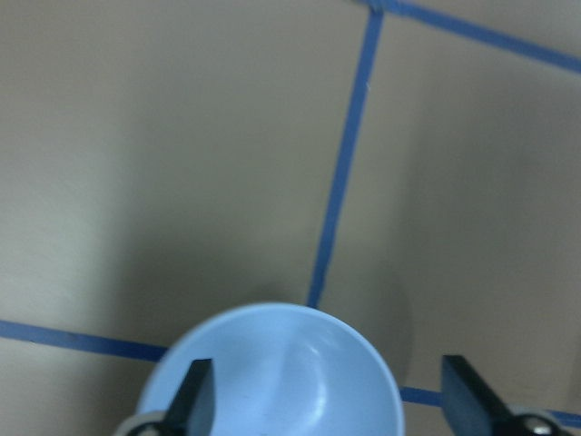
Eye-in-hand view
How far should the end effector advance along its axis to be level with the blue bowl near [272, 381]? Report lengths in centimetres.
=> 9.9 centimetres.
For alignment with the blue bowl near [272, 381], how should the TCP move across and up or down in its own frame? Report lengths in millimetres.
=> Go 26 millimetres left and 56 millimetres down.
